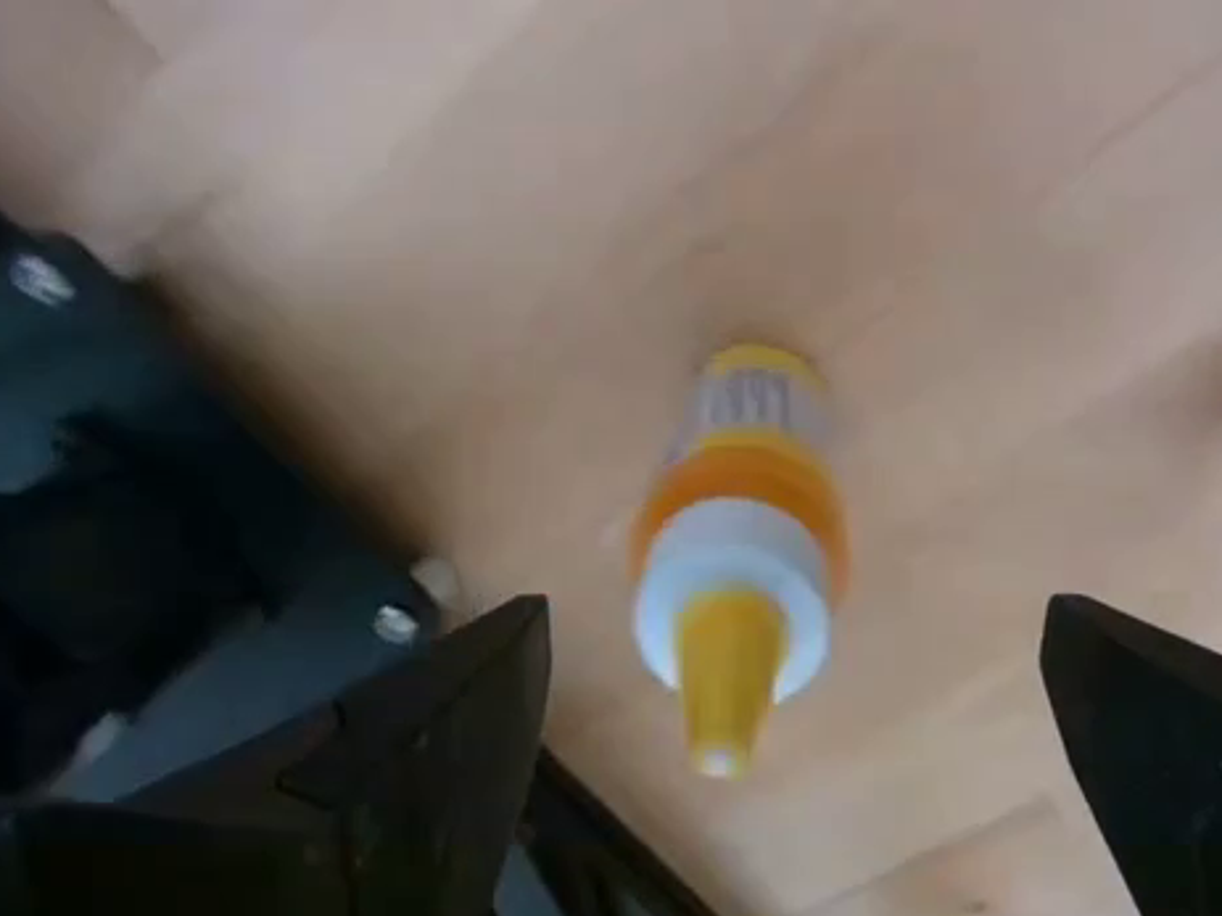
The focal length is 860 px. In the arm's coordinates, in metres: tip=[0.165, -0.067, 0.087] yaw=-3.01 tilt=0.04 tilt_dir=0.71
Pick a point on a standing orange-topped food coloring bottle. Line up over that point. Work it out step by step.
Standing orange-topped food coloring bottle: pixel (737, 558)
Spot straight below the gripper: (770, 633)
Offset right in the picture ≈ -0.004 m
Offset up in the picture ≈ 0.007 m
Picture right, in the arm's axes = (cos(yaw), sin(yaw)) = (cos(-3.01), sin(-3.01)) = (-0.991, -0.131)
Picture up, in the arm's axes = (-sin(yaw), cos(yaw)) = (0.131, -0.991)
Move = offset right * picture right + offset up * picture up = -0.004 * (-0.991, -0.131) + 0.007 * (0.131, -0.991) = (0.005, -0.006) m
New position = tip + move = (0.165, -0.067) + (0.005, -0.006) = (0.170, -0.073) m
Length of the move = sqrt(0.005^2 + (-0.006)^2) = 0.008 m
Lined up already (within 0.02 m)? 0.008 < 0.02, so yes
